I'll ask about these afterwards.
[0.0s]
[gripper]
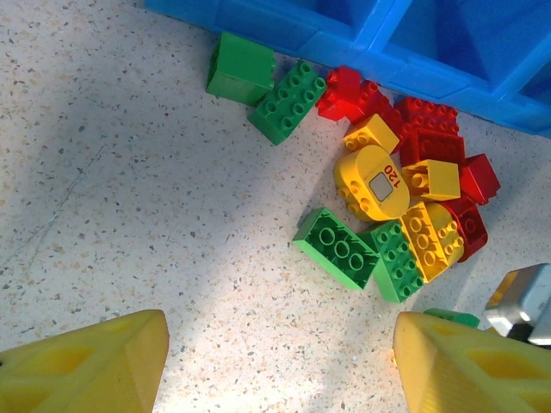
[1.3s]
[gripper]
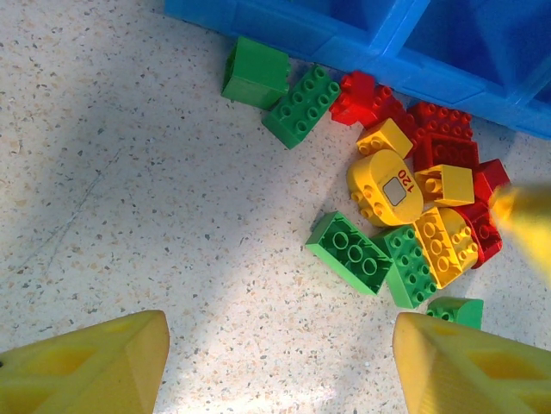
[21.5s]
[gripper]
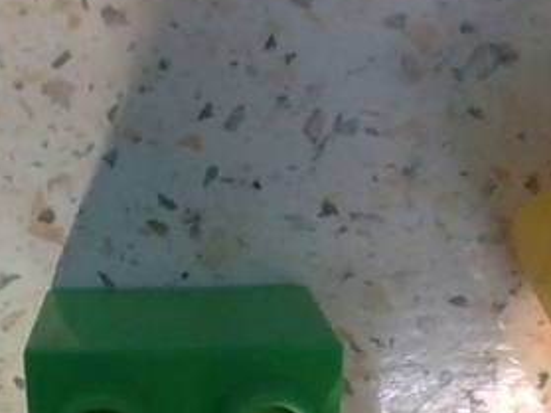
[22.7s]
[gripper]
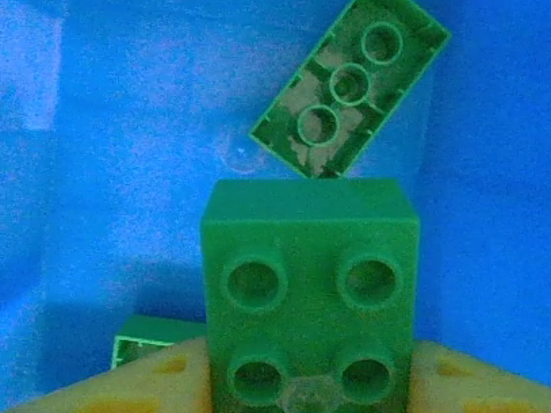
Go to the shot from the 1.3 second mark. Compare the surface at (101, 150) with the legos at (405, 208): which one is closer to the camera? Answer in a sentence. Of the two, the surface at (101, 150) and the legos at (405, 208), the one nearest the camera is the surface at (101, 150).
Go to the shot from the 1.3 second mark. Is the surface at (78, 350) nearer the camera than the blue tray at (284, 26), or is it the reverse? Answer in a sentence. Of the surface at (78, 350) and the blue tray at (284, 26), the one in front from the camera's view is the surface at (78, 350).
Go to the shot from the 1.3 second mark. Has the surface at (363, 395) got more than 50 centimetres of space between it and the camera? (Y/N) N.
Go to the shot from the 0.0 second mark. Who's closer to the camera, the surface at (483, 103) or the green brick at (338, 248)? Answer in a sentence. Between the surface at (483, 103) and the green brick at (338, 248), the one closer to the camera is the green brick at (338, 248).
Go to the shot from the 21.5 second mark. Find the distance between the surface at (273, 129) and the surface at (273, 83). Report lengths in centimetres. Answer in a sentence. Measured point to point, the surface at (273, 129) and the surface at (273, 83) are 0.5 centimetres apart.
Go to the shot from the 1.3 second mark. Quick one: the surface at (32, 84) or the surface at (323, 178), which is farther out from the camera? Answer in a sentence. Checking the surface at (323, 178) against the surface at (32, 84), the farther from the camera turns out to be the surface at (323, 178).
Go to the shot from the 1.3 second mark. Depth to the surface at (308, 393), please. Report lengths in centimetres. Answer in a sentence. The distance between the lens and the surface at (308, 393) is 24.2 centimetres.
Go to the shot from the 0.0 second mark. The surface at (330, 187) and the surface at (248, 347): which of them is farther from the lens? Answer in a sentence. As for the surface at (330, 187) and the surface at (248, 347), the farther away is the surface at (330, 187).
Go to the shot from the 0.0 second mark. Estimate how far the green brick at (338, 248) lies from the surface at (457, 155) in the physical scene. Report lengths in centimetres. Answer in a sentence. Between the surface at (457, 155) and the green brick at (338, 248), the distance is 16.4 centimetres.
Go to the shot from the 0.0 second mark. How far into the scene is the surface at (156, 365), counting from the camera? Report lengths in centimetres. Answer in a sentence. The surface at (156, 365) sits 8.7 centimetres from the camera.
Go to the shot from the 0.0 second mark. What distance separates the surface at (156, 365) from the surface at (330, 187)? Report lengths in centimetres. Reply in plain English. Straight-line distance, the surface at (156, 365) to the surface at (330, 187): 21.6 centimetres.
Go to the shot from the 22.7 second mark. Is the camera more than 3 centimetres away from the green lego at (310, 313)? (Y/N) Y.
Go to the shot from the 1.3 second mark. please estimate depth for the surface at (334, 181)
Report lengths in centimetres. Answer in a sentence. The depth at the surface at (334, 181) is 28.0 centimetres.
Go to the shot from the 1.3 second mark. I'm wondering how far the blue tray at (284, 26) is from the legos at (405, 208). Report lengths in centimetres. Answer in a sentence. As the crow flies, the legos at (405, 208) to the blue tray at (284, 26) is 16.1 centimetres.
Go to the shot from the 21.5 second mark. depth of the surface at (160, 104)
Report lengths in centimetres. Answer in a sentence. The camera sees the surface at (160, 104) at a depth of 8.6 centimetres.
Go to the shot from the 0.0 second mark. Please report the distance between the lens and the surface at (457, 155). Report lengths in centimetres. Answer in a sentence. The image puts the surface at (457, 155) at a depth of 32.2 centimetres.
